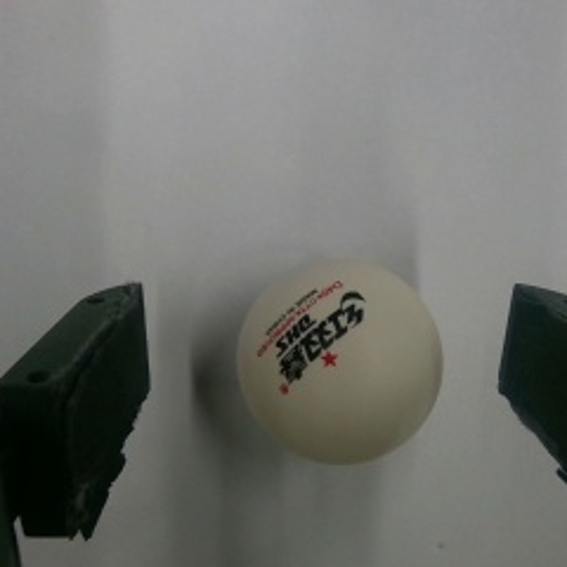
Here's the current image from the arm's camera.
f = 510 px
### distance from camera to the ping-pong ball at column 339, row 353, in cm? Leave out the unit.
8.6

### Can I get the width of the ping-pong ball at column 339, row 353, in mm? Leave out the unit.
38

